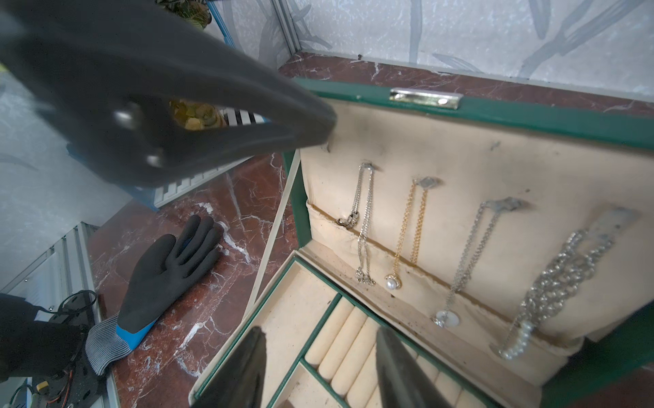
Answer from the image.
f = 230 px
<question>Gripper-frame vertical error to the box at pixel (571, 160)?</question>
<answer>The up/down move of the end effector in its own frame that lines it up with the box at pixel (571, 160) is 60 millimetres up.</answer>
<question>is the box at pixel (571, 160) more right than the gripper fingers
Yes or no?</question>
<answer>Yes.</answer>
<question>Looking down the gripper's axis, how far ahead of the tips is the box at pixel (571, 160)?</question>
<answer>Along the tool axis, the box at pixel (571, 160) sits beyond the tool tip by 35 millimetres.</answer>
